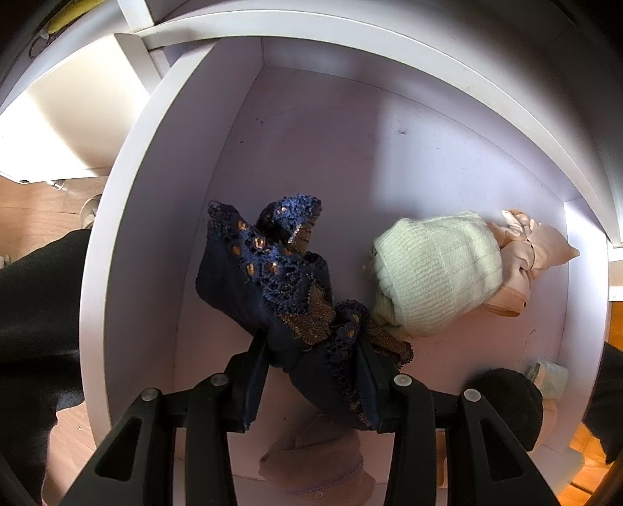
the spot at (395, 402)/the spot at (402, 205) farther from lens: the spot at (402, 205)
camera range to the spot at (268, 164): 14.3 cm
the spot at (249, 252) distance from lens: 8.7 cm
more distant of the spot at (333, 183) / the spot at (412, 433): the spot at (333, 183)
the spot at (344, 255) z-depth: 14.2 cm
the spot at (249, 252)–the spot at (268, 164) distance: 8.3 cm
